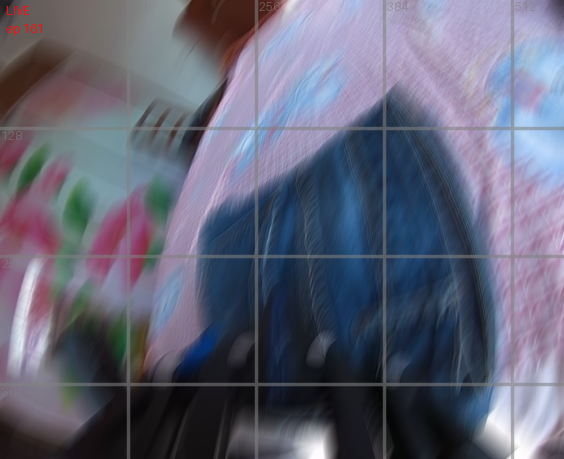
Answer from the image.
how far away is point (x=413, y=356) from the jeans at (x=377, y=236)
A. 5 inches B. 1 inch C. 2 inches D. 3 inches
D
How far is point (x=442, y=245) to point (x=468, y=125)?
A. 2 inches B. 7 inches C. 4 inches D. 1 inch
C
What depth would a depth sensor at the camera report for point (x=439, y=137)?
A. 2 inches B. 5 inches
B
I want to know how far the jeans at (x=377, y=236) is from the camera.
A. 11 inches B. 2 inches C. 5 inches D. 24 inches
C
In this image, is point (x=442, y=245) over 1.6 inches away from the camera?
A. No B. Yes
B
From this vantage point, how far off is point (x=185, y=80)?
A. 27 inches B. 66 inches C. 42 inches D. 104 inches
B
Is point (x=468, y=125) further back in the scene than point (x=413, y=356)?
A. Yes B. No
A
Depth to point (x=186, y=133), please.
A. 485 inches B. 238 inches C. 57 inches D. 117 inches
C
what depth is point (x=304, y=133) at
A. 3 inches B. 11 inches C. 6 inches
B
